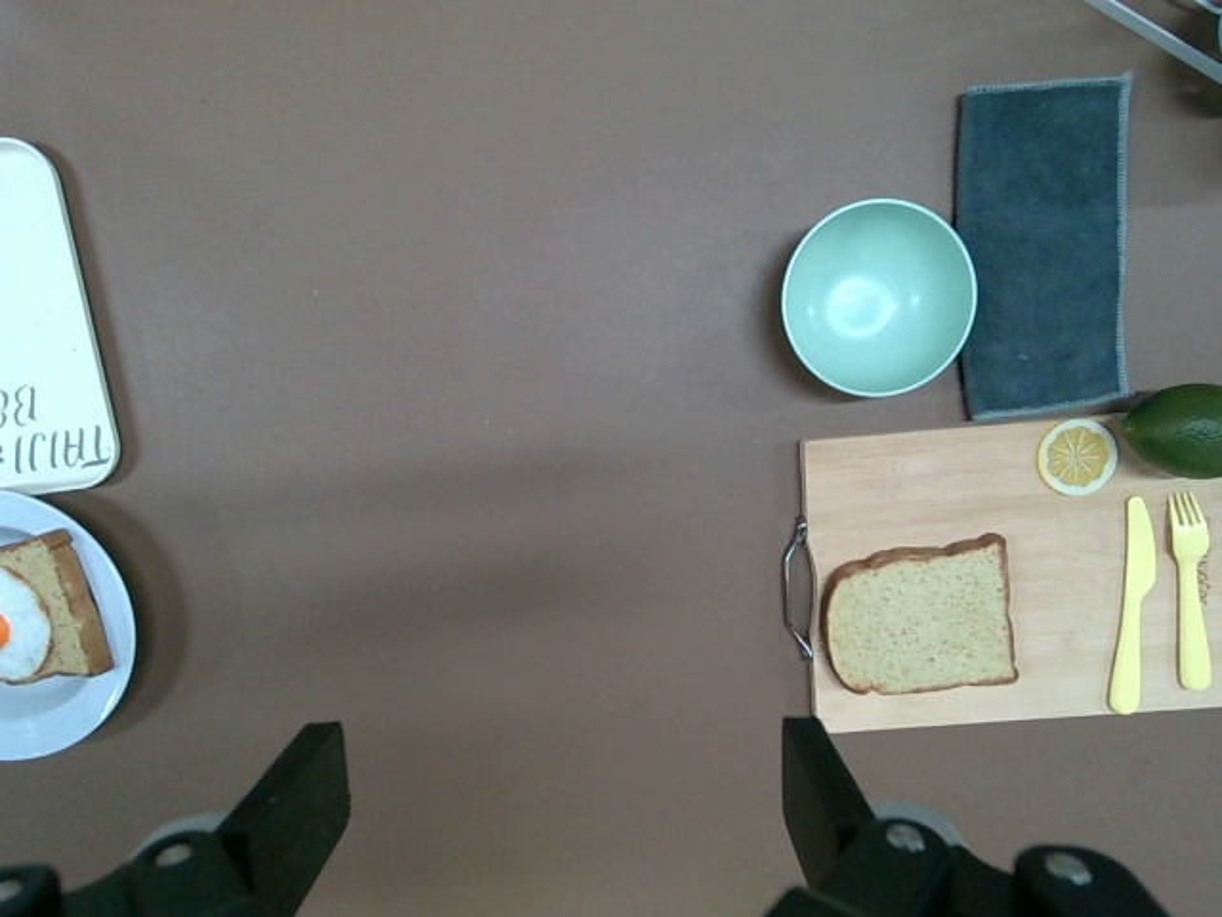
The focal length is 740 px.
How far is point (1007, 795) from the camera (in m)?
0.599
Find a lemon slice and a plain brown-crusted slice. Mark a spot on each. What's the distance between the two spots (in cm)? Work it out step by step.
Lemon slice: at (1075, 459), depth ~ 55.4 cm
Plain brown-crusted slice: at (913, 616), depth ~ 55.8 cm
Difference in the image plane ~ 17.0 cm
Depth difference = 55.8 - 55.4 = 0.4 cm
Distance = sqrt(difference in the image plane**2 + depth difference**2) = sqrt(17.0**2 + 0.4**2) = 17.0 cm
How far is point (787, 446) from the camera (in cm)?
57.0
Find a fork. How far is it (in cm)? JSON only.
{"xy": [1190, 535], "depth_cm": 55.4}
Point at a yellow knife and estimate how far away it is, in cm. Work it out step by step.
Location: (1138, 553)
Edge pixels: (1124, 713), (1144, 502)
Size in the image = sqrt((1144 - 1124)**2 + (713 - 502)**2) = 212 px
Real size ~ 16.8 cm
Depth = focal length * real size / size in the image = 740 * 16.8 / 212 = 58.6 cm
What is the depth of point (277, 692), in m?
0.603
